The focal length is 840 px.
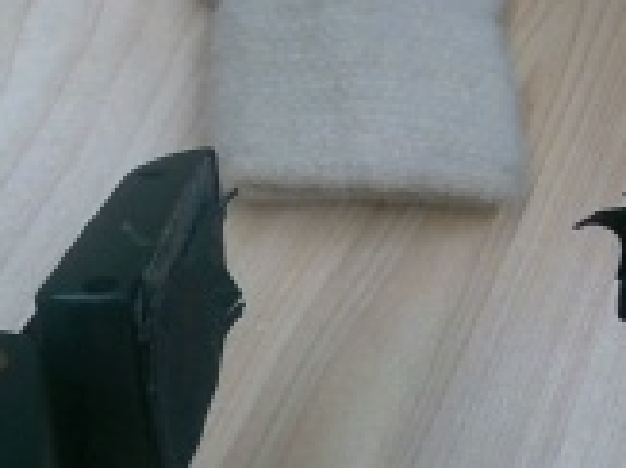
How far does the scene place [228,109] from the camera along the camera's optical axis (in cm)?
19.3

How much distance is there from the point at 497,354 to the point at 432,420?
0.072 feet

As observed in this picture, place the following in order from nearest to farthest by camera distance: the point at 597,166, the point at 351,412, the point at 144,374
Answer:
the point at 144,374, the point at 351,412, the point at 597,166

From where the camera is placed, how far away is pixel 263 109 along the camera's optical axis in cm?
19.2

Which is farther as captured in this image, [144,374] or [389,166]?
[389,166]

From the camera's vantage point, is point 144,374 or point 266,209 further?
point 266,209

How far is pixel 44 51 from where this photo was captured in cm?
20.8

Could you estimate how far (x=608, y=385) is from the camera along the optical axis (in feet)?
0.609

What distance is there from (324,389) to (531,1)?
12.8cm

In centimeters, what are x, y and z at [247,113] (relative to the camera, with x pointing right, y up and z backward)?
(-1.4, 2.8, -19.2)

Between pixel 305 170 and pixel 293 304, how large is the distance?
3.0 centimetres

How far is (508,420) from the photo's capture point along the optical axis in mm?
180

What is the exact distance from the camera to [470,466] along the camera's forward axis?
6.89 inches

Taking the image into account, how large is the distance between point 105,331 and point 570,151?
0.163 metres

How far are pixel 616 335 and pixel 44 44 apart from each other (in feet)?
0.508

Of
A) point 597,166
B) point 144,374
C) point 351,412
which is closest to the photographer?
point 144,374

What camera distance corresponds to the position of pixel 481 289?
0.193 m

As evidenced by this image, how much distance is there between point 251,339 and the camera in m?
0.182

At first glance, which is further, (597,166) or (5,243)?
(597,166)

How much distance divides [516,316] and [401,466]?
0.146ft

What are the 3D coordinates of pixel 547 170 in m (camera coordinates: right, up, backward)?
(0.060, 0.016, -0.209)

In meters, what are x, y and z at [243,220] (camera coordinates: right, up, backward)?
(-0.015, 0.003, -0.194)

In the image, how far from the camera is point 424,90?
19.4 centimetres
